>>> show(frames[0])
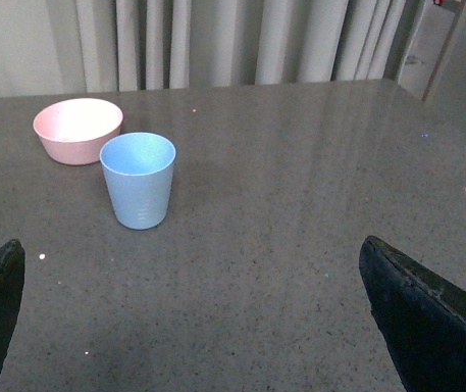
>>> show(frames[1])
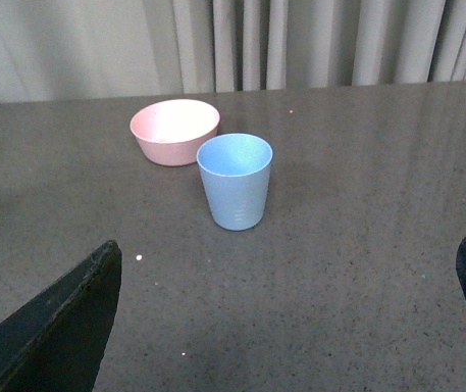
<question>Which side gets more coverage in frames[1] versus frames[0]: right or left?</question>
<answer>left</answer>
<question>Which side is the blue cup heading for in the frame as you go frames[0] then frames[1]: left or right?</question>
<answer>right</answer>
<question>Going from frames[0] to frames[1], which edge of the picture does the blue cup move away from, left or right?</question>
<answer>left</answer>
